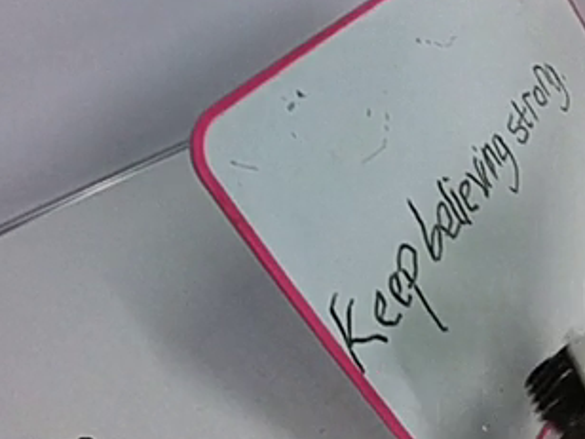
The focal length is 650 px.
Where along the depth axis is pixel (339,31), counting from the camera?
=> 35.9 cm
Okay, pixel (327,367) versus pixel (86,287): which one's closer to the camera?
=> pixel (327,367)
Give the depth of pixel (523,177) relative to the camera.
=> 43.4 cm
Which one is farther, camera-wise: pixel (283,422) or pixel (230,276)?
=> pixel (230,276)
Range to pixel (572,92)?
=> 50.1 cm
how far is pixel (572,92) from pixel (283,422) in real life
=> 35.4 cm
